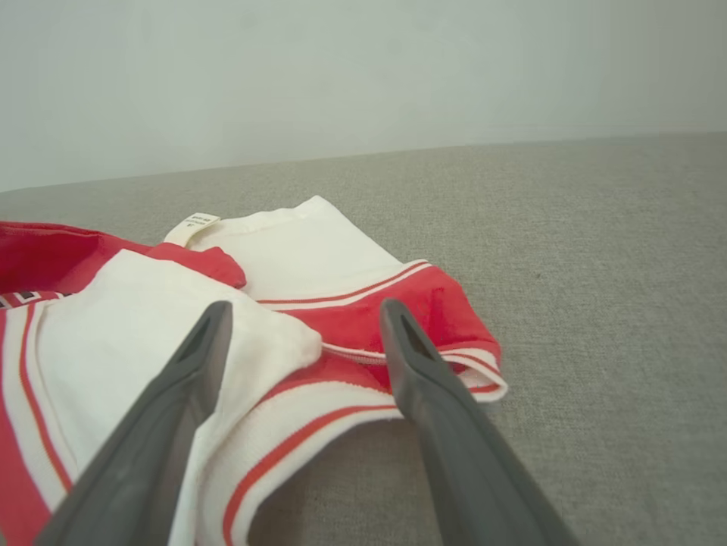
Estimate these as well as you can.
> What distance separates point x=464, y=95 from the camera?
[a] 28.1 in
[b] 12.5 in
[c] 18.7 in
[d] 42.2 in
c
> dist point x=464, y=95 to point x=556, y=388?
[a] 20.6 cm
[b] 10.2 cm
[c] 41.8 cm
c
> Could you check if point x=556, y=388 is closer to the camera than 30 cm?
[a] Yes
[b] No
a
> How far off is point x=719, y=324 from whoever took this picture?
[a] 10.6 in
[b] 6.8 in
b
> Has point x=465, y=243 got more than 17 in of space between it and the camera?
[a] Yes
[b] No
b
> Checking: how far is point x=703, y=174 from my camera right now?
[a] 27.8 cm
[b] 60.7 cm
a
